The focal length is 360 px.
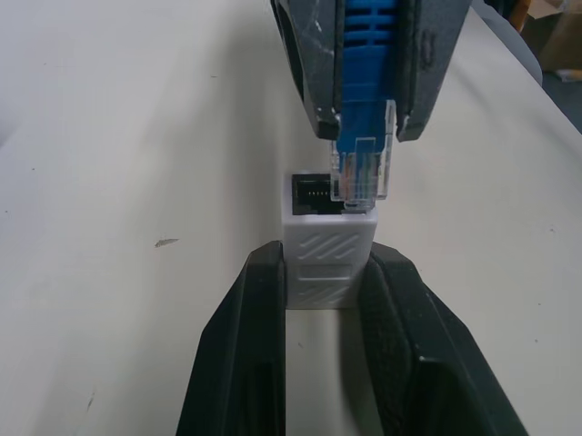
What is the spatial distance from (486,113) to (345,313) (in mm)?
127

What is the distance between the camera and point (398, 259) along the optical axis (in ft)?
0.262

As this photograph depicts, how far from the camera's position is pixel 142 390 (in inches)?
3.30

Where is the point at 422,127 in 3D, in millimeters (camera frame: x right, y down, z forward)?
(23, -16, 62)

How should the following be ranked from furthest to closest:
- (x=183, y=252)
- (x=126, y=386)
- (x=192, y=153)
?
(x=192, y=153), (x=183, y=252), (x=126, y=386)

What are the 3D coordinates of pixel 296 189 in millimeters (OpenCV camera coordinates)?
(1, -7, 79)

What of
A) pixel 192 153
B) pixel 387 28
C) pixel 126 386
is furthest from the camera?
pixel 192 153

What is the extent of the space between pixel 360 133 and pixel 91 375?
0.274 feet

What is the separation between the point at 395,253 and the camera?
0.277 feet

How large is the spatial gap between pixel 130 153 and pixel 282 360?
10.9 centimetres

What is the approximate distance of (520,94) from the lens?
0.179 m

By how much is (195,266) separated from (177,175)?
0.041 meters

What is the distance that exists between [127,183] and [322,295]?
8.2 cm

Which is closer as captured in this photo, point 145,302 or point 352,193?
point 352,193

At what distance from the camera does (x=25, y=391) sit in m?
0.084

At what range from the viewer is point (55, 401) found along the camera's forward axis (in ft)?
0.269

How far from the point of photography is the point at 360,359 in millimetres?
88

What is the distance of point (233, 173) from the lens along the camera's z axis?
0.434ft

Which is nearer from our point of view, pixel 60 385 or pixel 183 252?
pixel 60 385

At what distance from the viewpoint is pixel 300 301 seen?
0.093 meters

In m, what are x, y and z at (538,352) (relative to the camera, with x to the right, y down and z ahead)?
(0.063, 0.034, 0.090)

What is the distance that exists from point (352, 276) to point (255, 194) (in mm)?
52

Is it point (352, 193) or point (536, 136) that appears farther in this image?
point (536, 136)
